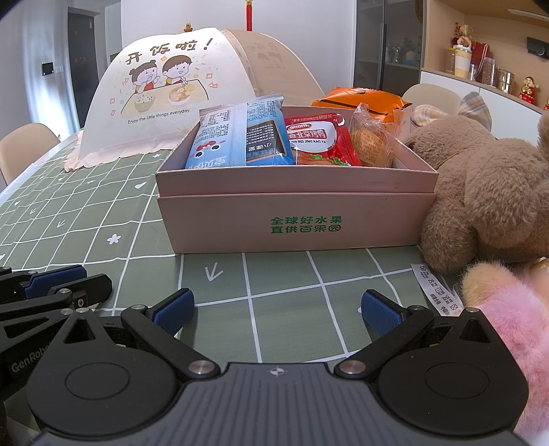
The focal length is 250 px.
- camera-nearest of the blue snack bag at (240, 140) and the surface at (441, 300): surface at (441, 300)
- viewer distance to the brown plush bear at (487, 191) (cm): 10.8
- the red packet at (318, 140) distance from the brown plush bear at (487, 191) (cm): 14.6
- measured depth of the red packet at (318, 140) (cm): 21.4
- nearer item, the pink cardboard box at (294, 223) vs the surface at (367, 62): pink cardboard box at (294, 223)
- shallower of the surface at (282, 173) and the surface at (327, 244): surface at (282, 173)
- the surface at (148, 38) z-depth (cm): 38.3
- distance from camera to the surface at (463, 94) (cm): 77.8
